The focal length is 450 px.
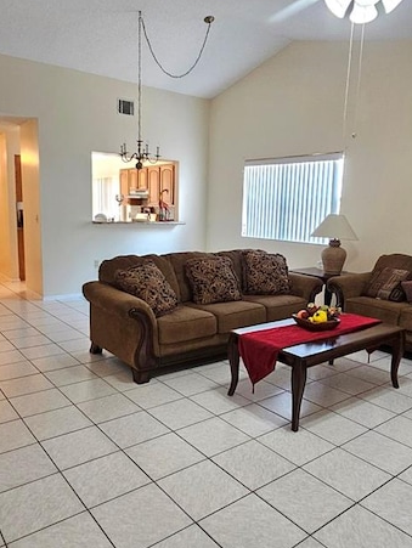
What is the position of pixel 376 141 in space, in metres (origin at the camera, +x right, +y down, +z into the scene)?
(1.93, -1.50, 5.19)

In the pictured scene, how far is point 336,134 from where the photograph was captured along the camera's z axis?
5605 mm

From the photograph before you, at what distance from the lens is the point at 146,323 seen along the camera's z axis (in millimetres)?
3396

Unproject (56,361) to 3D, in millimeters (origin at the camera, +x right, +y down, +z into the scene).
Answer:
(-1292, 761, 3906)

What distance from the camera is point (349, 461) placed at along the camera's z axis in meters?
2.49

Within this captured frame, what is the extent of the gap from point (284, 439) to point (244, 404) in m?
0.52

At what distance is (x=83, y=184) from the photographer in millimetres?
6155

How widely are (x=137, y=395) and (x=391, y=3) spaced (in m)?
3.19

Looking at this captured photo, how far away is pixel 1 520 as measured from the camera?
6.46 feet

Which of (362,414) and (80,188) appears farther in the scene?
(80,188)

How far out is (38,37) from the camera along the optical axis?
5113 mm

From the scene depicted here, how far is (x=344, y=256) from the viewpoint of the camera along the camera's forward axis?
5.18 meters

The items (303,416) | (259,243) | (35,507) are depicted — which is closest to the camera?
(35,507)

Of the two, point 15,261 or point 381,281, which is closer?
point 381,281

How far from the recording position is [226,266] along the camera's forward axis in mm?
4378

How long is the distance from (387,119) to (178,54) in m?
2.71

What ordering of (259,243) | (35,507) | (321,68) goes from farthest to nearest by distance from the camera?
(259,243) → (321,68) → (35,507)

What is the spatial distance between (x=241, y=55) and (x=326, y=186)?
2124 millimetres

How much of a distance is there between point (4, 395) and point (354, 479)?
238 centimetres

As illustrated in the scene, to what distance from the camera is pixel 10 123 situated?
616cm

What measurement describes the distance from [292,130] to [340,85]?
2.83 ft

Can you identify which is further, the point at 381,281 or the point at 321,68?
the point at 321,68

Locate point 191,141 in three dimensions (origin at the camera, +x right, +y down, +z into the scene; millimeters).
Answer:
(-232, -2096, 7264)
